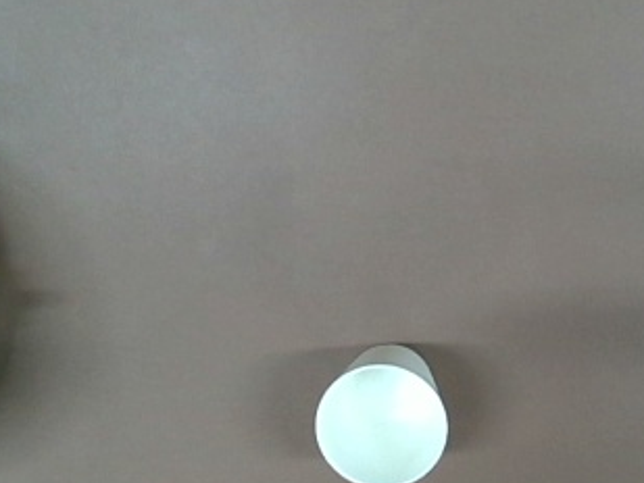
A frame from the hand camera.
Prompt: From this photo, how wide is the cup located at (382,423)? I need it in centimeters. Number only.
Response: 8.0

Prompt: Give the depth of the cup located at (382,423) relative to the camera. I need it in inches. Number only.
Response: 18.4

